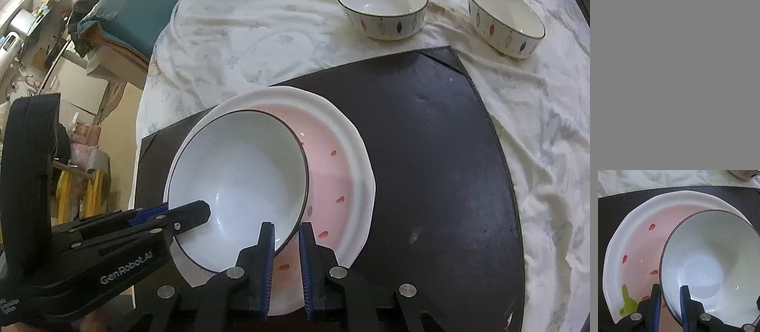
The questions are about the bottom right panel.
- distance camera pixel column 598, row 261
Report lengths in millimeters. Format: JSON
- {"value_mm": 165}
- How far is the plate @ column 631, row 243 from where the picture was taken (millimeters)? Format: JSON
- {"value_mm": 146}
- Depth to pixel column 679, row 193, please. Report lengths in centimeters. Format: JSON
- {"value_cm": 16}
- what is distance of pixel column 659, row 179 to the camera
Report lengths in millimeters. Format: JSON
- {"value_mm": 216}
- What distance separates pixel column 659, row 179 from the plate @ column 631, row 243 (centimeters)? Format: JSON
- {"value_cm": 13}
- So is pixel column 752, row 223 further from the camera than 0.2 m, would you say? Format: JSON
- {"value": true}
